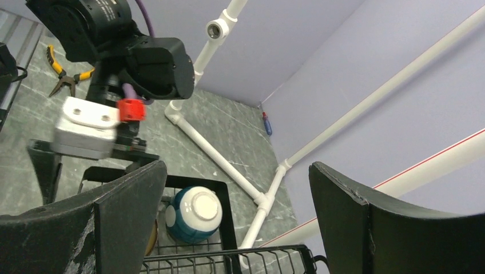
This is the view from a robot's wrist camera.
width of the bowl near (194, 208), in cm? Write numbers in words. eleven centimetres
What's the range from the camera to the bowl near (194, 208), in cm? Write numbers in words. forty-seven centimetres
